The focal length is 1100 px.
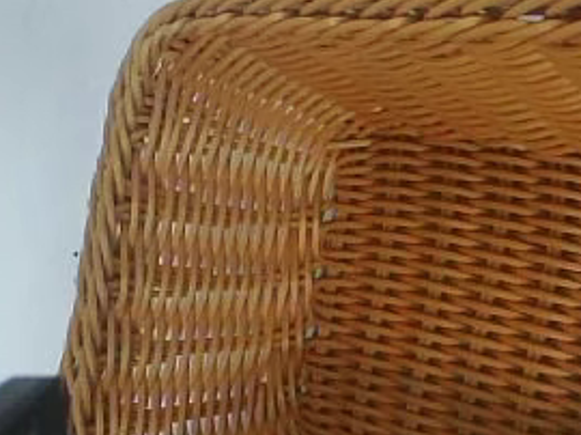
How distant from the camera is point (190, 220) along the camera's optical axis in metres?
0.357

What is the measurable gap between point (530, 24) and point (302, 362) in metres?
0.180

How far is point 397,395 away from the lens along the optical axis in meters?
0.363

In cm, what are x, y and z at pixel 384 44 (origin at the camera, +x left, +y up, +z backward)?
(-2.4, 4.5, -28.8)

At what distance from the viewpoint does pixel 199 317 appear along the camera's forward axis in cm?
36.2

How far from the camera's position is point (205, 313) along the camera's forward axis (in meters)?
0.363

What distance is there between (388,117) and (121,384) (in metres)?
0.116

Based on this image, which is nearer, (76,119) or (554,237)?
(554,237)

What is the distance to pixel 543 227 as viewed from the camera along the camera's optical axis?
329 millimetres

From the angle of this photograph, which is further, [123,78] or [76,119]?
[76,119]

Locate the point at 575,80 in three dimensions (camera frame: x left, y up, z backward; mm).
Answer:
(-70, 33, -267)

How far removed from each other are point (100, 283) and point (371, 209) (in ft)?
0.310

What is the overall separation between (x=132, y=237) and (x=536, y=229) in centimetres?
12.1

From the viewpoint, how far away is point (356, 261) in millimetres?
381

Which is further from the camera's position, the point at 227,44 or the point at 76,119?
the point at 76,119

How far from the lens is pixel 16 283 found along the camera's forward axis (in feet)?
1.767

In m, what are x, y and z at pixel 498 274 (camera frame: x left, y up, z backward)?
(-0.063, -0.018, -0.339)

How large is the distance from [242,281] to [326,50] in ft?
0.317

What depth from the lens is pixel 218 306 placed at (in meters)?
0.367

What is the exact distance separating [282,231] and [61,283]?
0.526ft

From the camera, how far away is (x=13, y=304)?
0.538 metres
